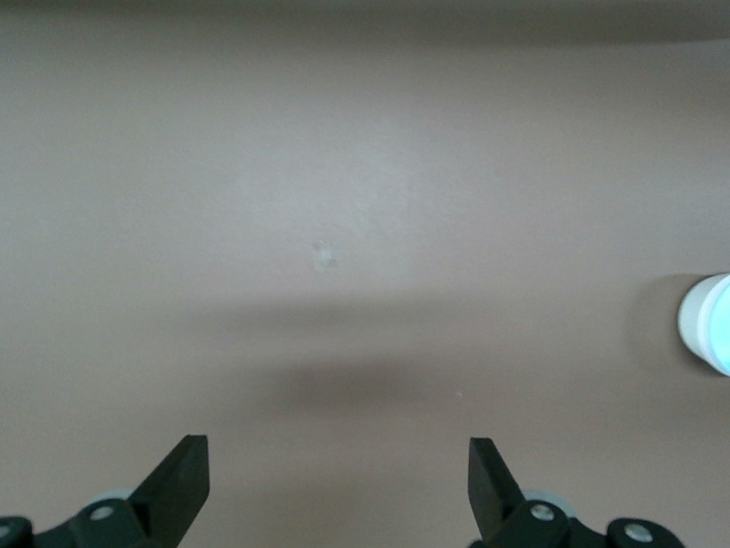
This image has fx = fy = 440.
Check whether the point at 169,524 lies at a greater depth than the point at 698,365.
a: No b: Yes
a: No
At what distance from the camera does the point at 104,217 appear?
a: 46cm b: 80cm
a: 46cm
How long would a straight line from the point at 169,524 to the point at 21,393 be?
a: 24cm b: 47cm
b: 47cm
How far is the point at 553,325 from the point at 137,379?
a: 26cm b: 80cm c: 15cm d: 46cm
d: 46cm
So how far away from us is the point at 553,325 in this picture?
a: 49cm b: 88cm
a: 49cm
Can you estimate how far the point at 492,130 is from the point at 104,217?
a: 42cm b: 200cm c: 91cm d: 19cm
a: 42cm
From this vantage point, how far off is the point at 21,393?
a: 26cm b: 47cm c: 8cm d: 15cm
b: 47cm
